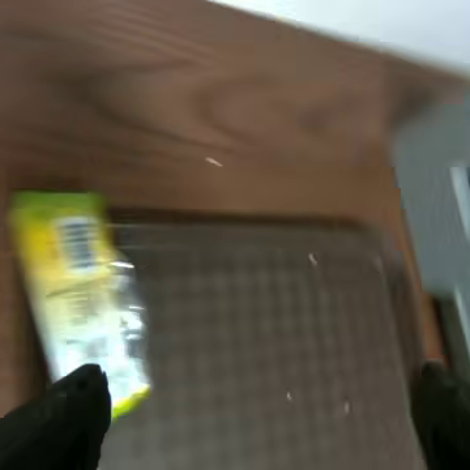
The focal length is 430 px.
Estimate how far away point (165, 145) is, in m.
0.311
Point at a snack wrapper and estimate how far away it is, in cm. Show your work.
Pixel: (82, 304)
Endpoints: (57, 192), (116, 418)
Apparent size = √((116 - 57)² + (418 - 192)²) = 234 px
Physical size ≈ 13.1 cm
Distance = focal length × physical size / apparent size = 430 × 13.1 / 234 = 24.1 cm
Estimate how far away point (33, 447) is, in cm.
7.0
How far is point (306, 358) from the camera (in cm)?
31.9
